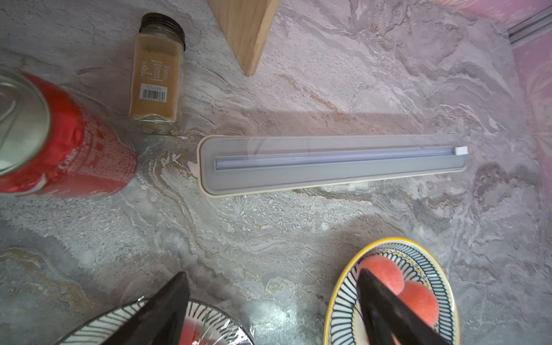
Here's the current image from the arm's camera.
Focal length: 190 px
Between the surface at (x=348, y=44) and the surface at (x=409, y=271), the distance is 342 millimeters.
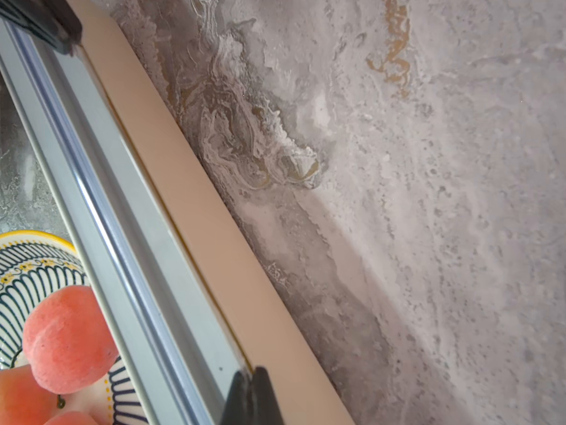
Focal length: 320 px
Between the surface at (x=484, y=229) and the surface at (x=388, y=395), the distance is 82 millimeters.
